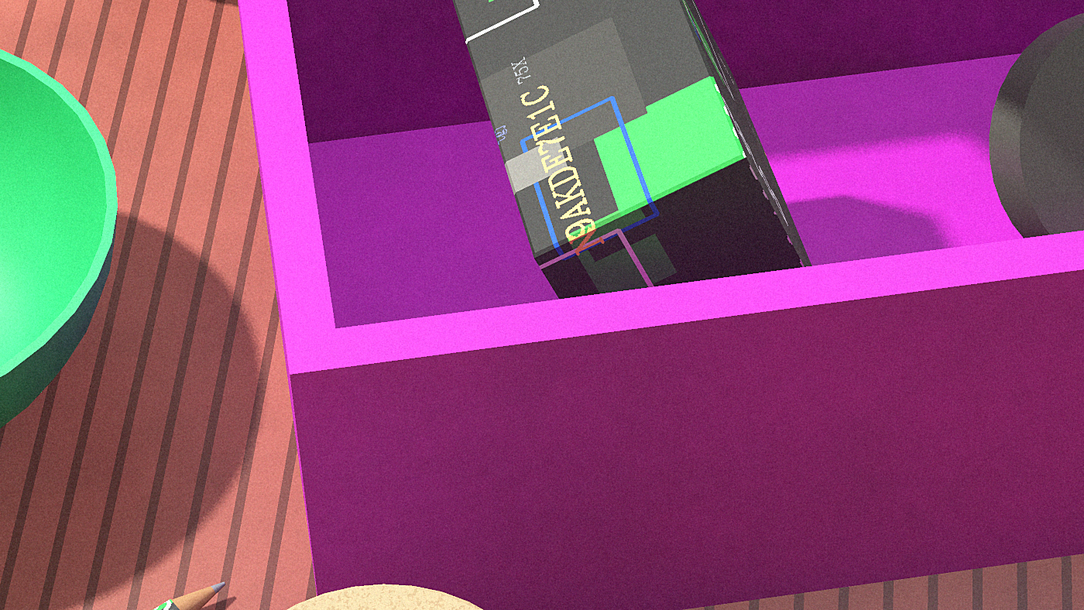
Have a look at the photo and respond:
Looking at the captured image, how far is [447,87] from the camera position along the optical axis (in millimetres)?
987

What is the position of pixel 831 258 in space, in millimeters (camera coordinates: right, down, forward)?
(85, -14, 961)

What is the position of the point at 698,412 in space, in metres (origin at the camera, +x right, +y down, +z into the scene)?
(0.039, 0.027, 0.820)

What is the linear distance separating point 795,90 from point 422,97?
0.12 m

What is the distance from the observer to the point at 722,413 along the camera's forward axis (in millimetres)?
822

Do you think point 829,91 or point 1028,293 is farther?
point 829,91

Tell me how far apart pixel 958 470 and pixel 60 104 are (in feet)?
0.91

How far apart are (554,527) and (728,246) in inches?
3.38

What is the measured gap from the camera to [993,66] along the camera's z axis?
101.1cm

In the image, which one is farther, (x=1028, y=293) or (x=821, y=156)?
(x=821, y=156)

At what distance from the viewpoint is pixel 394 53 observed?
3.192ft

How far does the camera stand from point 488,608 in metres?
0.87

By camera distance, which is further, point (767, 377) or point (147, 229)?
point (147, 229)

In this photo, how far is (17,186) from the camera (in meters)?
0.96

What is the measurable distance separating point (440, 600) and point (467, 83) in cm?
26.8

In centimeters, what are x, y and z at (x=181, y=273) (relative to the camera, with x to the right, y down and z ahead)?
(-10.6, -0.9, 96.7)

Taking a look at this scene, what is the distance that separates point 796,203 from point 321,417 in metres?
0.23

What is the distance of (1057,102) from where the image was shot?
0.85m

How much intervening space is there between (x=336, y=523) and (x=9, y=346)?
156mm

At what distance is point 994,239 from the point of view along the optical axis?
3.165 ft

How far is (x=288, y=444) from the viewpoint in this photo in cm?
92.4
